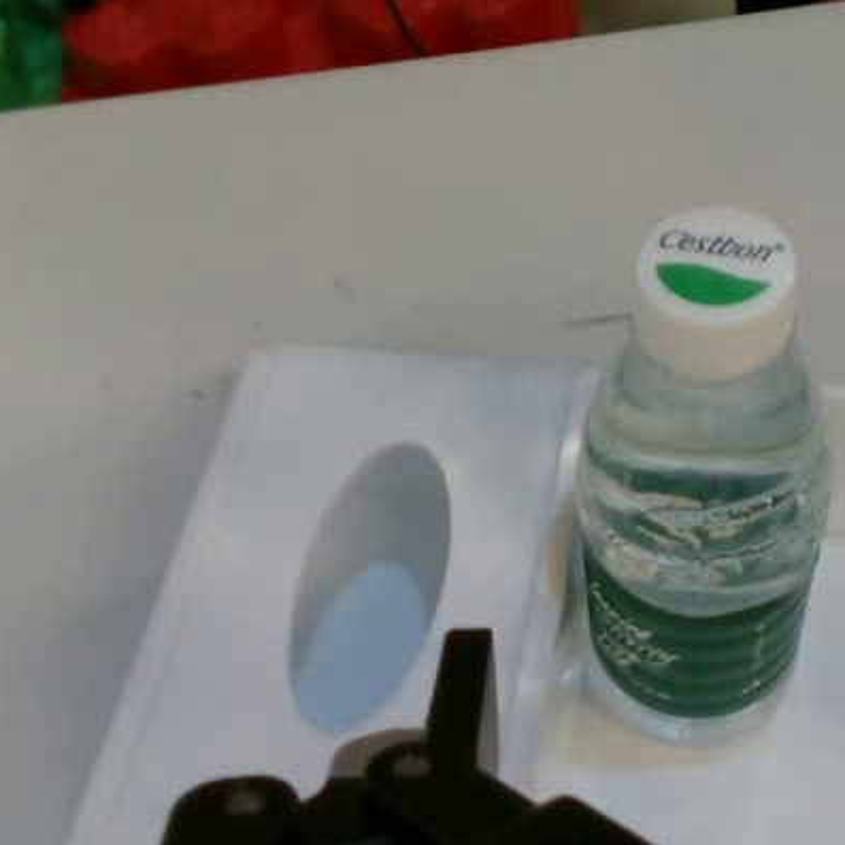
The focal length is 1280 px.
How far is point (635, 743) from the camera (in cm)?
39.2
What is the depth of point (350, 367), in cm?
38.8
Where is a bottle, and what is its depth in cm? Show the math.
Pixel: (705, 456)
Endpoints: (577, 476), (829, 476)
Apparent span = 829 - 577 = 252 px
Real span: about 5.7 cm
Distance from the camera = focal length * real span / apparent span = 1280 * 5.7 / 252 = 29.0 cm
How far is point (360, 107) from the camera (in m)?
0.58
